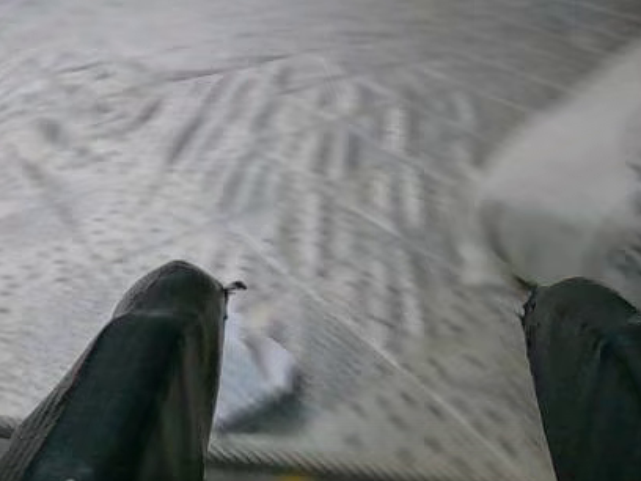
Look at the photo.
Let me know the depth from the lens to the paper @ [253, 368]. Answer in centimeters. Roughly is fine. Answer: 35
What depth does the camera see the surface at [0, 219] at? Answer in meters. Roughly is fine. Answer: 0.50
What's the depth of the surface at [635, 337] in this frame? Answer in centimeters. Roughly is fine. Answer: 7
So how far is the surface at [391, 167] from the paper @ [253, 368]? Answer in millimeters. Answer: 285
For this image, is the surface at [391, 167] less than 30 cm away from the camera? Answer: No
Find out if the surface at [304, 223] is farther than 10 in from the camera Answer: Yes
